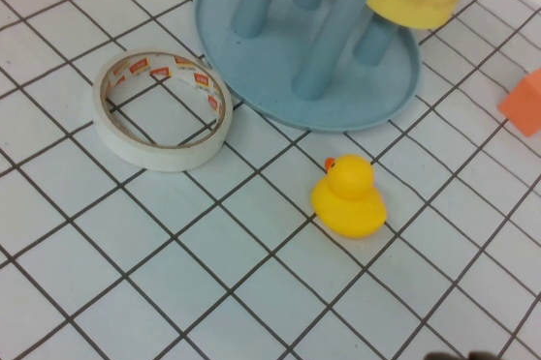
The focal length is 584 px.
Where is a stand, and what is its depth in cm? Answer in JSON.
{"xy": [346, 105], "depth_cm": 43.5}
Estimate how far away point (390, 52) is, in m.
0.471
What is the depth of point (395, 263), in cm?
38.0
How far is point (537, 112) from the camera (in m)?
0.449
